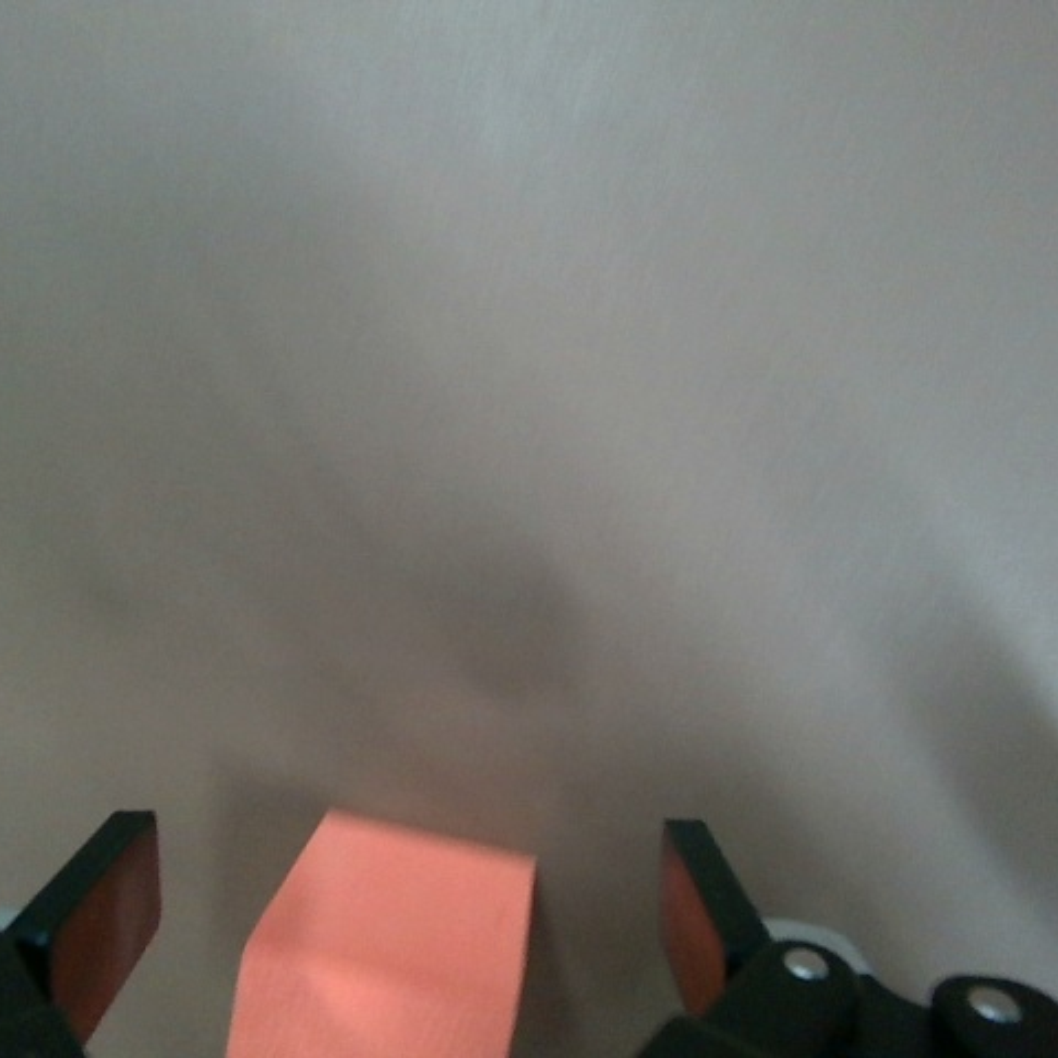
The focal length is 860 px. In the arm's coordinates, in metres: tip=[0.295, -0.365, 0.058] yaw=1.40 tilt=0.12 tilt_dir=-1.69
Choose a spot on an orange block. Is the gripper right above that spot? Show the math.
Orange block: at (391, 942)
Going straight down, the gripper lands at: (457, 745)
Offset right in the picture ≈ -0.009 m
Offset up in the picture ≈ -0.030 m
Picture right, in the arm's axes = (cos(yaw), sin(yaw)) = (cos(1.40), sin(1.40)) = (0.170, 0.985)
Picture up, in the arm's axes = (-sin(yaw), cos(yaw)) = (-0.985, 0.170)
Move = offset right × picture right + offset up × picture up = -0.009 × (0.170, 0.985) + (-0.030) × (-0.985, 0.170) = (0.028, -0.014) m
Target = tip + move = (0.295, -0.365) + (0.028, -0.014) = (0.323, -0.379) m
Length of the move = √(0.028² + (-0.014)²) = 0.031 m
Lined up (within 0.02 m)? 0.031 ≥ 0.02, so no
